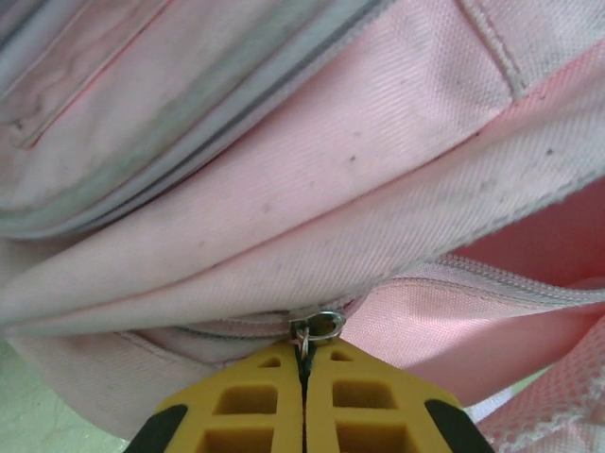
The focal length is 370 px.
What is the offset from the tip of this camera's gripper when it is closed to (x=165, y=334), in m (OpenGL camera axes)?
(-0.036, 0.005, -0.003)

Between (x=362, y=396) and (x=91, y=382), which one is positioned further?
(x=91, y=382)

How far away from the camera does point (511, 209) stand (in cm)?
7.3

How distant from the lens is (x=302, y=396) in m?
0.066

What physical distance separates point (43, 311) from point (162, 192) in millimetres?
42

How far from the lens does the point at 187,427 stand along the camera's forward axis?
57mm

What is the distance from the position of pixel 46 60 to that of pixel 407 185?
0.086m

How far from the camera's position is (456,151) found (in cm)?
7.6

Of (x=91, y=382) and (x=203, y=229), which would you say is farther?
(x=91, y=382)

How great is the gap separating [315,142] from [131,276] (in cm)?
5.1

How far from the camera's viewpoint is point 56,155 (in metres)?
0.085

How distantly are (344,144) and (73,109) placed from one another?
6.3cm

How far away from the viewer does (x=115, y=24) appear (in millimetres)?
81

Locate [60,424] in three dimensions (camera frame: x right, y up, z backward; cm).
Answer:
(-12.9, -10.8, -19.7)

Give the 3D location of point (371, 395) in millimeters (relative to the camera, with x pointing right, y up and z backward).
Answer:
(14, -33, -71)

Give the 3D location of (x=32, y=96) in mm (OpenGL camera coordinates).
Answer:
(-62, 30, -85)

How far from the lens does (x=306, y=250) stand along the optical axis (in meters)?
0.078

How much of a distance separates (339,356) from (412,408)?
23mm

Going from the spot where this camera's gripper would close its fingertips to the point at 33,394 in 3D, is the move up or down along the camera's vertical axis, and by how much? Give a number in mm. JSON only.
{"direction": "down", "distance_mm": 58}

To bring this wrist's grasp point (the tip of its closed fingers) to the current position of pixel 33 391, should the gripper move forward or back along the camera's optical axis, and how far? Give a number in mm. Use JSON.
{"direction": "forward", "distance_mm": 104}

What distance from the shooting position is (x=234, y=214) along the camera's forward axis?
7.9 cm

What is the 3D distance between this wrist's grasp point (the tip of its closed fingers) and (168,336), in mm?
36

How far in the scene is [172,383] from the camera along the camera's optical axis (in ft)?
0.320

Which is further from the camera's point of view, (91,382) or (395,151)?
(91,382)
